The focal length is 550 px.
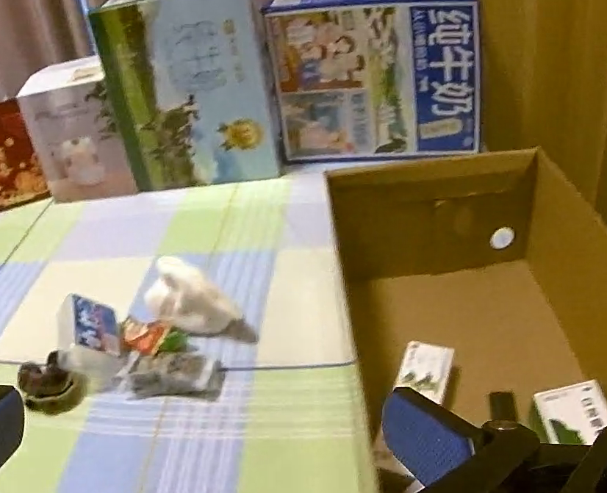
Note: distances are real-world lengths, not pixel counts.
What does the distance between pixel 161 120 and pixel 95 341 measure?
331mm

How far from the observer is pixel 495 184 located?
0.490 meters

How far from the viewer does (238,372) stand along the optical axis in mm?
456

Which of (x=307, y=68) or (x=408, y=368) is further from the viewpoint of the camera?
(x=307, y=68)

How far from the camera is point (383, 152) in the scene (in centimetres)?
73.4

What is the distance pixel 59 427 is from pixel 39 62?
131.4cm

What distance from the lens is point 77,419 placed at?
423 millimetres

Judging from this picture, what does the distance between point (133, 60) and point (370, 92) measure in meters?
0.299

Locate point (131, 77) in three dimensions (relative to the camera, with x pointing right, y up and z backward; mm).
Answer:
(-204, 210, -630)

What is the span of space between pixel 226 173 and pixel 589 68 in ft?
1.901

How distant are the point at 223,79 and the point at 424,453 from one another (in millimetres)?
606

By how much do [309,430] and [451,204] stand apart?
0.241m

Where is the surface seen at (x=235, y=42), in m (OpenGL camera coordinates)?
(-0.074, 0.241, -0.619)

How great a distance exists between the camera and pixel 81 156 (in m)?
0.694

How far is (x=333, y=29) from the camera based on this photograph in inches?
25.22

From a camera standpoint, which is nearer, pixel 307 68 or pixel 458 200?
pixel 458 200

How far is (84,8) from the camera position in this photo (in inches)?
50.29

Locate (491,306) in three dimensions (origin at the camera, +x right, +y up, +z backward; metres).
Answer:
(0.178, -0.054, -0.495)

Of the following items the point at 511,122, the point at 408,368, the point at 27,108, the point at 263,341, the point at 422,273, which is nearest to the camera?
the point at 408,368

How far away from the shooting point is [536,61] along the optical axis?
737 mm

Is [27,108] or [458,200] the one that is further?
[27,108]

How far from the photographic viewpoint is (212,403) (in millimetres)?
431

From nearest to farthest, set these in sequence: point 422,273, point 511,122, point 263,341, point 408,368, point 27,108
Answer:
point 408,368
point 263,341
point 422,273
point 27,108
point 511,122
